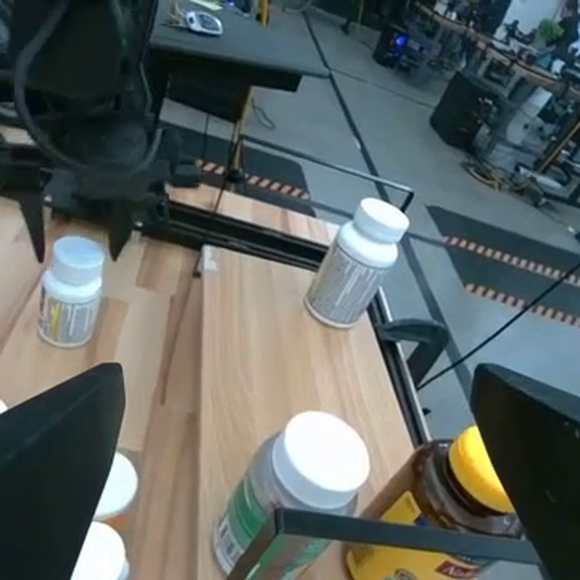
1. For the small white bottle located at (x=71, y=282), what's the left/right correction for the gripper? Roughly is fine. Tell me briefly.
Best guess: 168 mm to the left.
2. gripper pushed 800 mm where it points... still short of the small white bottle located at (x=71, y=282)? Yes or no?
no
